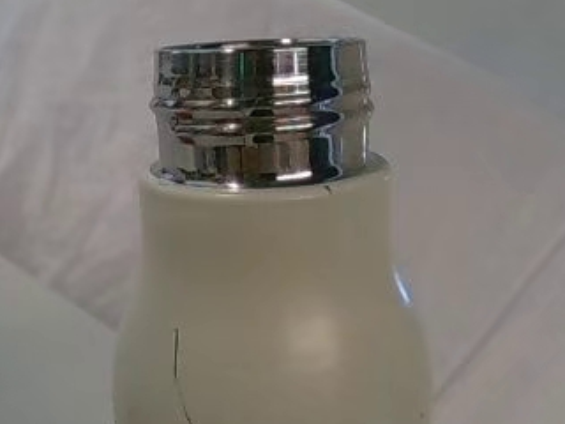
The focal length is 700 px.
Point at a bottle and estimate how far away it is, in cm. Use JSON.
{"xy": [272, 389], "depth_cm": 11.8}
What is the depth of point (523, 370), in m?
0.516
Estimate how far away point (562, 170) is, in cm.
49.0
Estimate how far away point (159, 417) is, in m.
0.127
